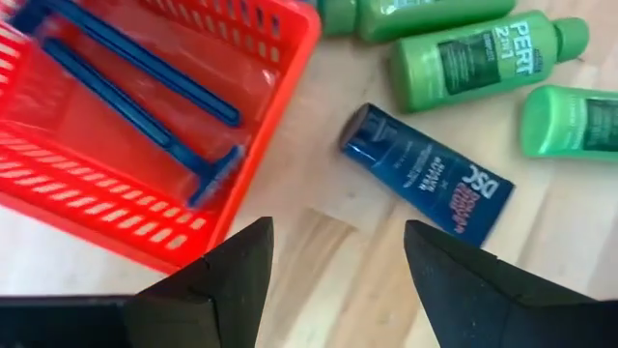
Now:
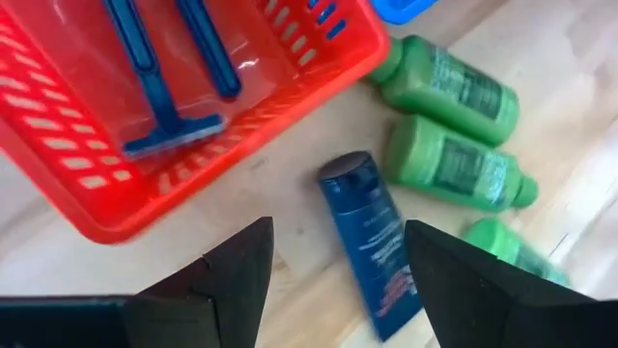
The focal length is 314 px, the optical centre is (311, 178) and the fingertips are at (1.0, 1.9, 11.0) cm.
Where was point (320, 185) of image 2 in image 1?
[346, 150]
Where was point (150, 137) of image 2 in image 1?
[201, 187]
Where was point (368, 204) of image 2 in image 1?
[390, 147]
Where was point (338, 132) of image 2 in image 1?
[341, 94]
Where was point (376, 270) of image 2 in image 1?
[432, 196]
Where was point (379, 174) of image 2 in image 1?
[389, 116]
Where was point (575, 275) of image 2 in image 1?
out of view
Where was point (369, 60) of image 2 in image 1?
[308, 34]
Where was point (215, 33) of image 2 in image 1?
[199, 86]
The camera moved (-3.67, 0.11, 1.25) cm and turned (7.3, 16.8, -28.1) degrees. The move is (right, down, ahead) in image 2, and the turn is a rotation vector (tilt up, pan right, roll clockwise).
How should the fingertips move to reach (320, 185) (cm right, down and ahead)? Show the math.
Match in image 1: (346, 150)
Lens distortion: small
Without the rotation = (346, 150) rotated by (-7.3, -16.8, 28.1) degrees = (256, 186)
Disparity in x = 256 − 320 = -64 px
Pixels from centre = 256 − 311 = -55 px
Depth = (focal length × move right − pixels from centre × move ahead) ÷ disparity = (314 × (-3.67) − (-55) × 1.25) ÷ (-64) = (-1152.38 − (-68.75)) ÷ (-64) = -1083.63 ÷ (-64) = 16.9 cm
Right of the camera = (x − centre x) × depth ÷ focal length = (320 − 311) × 16.9 ÷ 314 = 0.5 cm
Down from the camera = (y − centre y) × depth ÷ focal length = (185 − 178) × 16.9 ÷ 314 = 0.4 cm
From the fingertips = (right, down, depth) − fingertips = (0.5, 0.4, 16.9) − (1.0, 1.9, 11.0) = (-0.5, -1.5, 5.9) cm
Between the fingers? no
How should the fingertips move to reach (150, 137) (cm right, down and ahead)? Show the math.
Match in image 1: (201, 187)
Lens distortion: small
Without the rotation = (201, 187) rotated by (-7.3, -16.8, 28.1) degrees = (86, 144)
Disparity in x = 86 − 150 = -64 px
Pixels from centre = 86 − 311 = -225 px
Depth = (focal length × move right − pixels from centre × move ahead) ÷ disparity = (314 × (-3.67) − (-225) × 1.25) ÷ (-64) = (-1152.38 − (-281.25)) ÷ (-64) = -871.13 ÷ (-64) = 13.6 cm
Right of the camera = (x − centre x) × depth ÷ focal length = (150 − 311) × 13.6 ÷ 314 = -7.0 cm
Down from the camera = (y − centre y) × depth ÷ focal length = (137 − 178) × 13.6 ÷ 314 = -1.8 cm
From the fingertips = (right, down, depth) − fingertips = (-7.0, -1.8, 13.6) − (1.0, 1.9, 11.0) = (-8.0, -3.7, 2.6) cm
Between the fingers? no
